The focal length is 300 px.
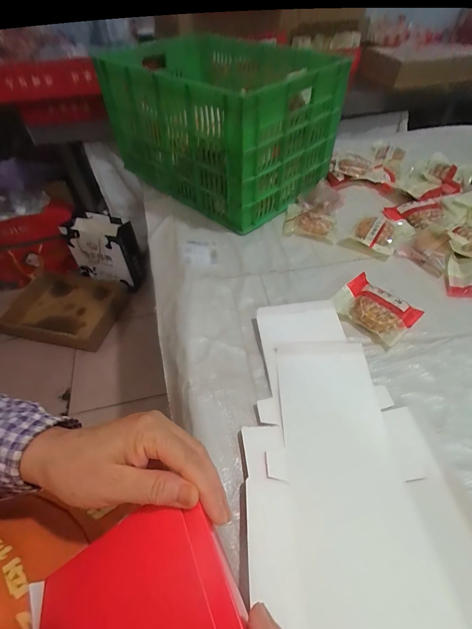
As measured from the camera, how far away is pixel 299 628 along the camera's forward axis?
0.776ft

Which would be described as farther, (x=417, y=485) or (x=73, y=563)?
(x=417, y=485)

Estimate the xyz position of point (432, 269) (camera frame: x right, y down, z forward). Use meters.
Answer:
(0.352, -0.082, 0.542)

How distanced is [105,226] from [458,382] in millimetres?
1324

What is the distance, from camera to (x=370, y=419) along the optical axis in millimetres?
381

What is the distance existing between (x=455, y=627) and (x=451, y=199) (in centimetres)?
69.6

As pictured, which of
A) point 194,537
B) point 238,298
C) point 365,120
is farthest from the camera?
point 365,120

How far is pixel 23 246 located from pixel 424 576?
1563 mm

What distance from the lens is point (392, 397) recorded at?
403mm

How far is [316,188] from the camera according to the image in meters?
0.697

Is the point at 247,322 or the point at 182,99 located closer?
the point at 247,322

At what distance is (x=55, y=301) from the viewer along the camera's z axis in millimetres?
1402

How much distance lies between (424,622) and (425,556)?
0.051 m

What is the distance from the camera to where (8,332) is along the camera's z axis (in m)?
1.238

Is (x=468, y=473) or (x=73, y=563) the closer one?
(x=73, y=563)

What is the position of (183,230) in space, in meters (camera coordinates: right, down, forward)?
(-0.111, -0.179, 0.645)

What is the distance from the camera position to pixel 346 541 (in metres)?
0.296

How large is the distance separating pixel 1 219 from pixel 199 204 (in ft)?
3.151

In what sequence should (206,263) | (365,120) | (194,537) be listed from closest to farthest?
(194,537) → (206,263) → (365,120)

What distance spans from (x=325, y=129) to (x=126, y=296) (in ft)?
3.393

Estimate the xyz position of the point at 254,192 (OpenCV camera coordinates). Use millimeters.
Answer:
(37, -237, 586)

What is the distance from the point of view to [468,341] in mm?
452

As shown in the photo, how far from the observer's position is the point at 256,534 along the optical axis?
27.8cm
